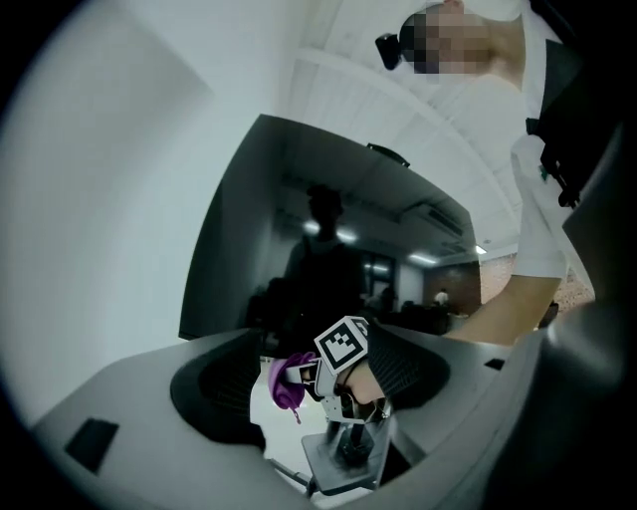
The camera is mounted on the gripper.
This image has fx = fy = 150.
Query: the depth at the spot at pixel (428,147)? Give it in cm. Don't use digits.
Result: one hundred thirty-seven centimetres
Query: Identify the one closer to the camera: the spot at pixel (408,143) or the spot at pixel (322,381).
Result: the spot at pixel (322,381)
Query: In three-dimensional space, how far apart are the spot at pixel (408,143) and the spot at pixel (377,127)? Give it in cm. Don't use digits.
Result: forty-four centimetres
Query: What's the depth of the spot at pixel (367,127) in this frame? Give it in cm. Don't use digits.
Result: one hundred thirty-six centimetres
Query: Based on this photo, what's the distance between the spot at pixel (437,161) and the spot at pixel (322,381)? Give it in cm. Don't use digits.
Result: two hundred fifty-two centimetres
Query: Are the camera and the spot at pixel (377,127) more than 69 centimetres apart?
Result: yes
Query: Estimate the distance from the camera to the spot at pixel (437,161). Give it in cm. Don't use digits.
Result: one hundred fifty-one centimetres
